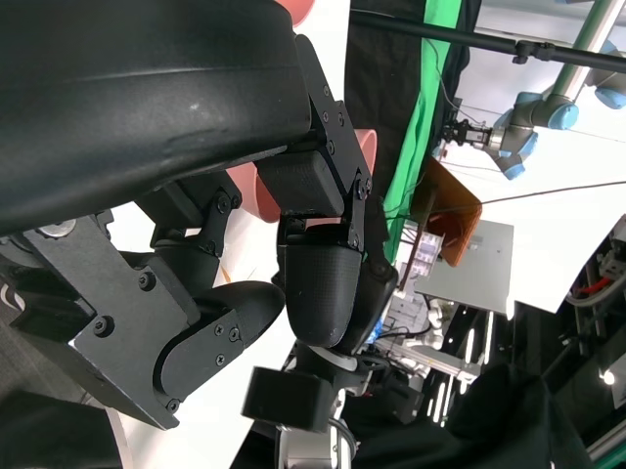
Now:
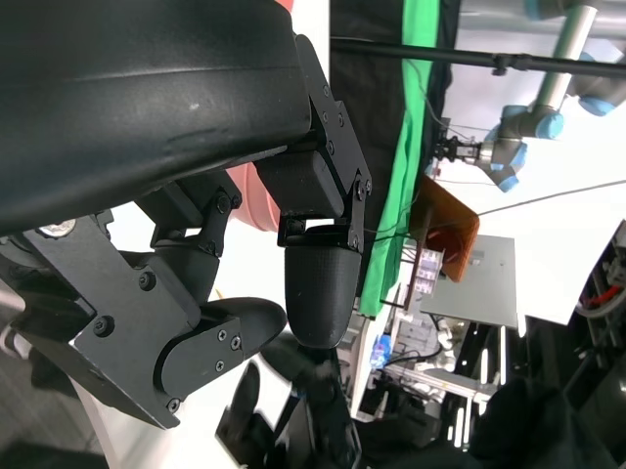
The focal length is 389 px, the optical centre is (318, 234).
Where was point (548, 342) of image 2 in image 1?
[534, 326]
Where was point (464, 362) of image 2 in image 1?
[450, 340]
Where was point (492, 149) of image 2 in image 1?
[502, 135]
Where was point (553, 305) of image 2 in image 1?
[543, 293]
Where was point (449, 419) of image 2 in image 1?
[431, 393]
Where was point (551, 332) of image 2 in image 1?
[538, 317]
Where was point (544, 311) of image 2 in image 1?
[533, 299]
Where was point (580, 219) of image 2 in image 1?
[581, 211]
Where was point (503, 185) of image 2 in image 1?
[509, 172]
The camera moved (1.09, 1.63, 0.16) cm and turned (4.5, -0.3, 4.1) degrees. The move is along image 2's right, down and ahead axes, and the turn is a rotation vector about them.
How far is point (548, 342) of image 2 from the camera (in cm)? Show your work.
In image 1: (534, 326)
Lens distortion: small
With the camera's turn undone = (534, 326) rotated by (-4.5, 0.3, -4.1) degrees = (548, 343)
Shift in y = 343 - 342 = 1 px, too small to triangulate
Depth ≈ 503.3 cm
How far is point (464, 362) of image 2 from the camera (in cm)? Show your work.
In image 1: (450, 340)
Lens distortion: small
With the camera's turn undone = (450, 340) rotated by (-4.5, 0.3, -4.1) degrees = (464, 364)
Shift in y = 364 - 362 = 2 px, too small to triangulate
Depth ≈ 510.1 cm
